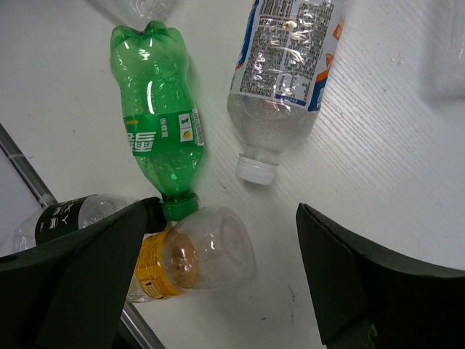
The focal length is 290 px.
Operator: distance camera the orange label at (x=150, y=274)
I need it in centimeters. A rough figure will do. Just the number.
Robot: 22
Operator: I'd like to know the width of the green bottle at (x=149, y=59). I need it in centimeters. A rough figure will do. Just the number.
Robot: 6
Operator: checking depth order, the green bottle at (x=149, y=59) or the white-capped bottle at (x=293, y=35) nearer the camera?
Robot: white-capped bottle
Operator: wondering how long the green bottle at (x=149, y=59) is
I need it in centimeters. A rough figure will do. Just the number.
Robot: 15
